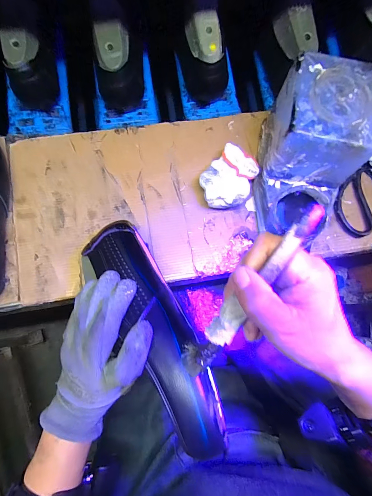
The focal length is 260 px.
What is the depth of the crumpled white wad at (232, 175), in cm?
35.9
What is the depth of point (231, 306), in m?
0.174
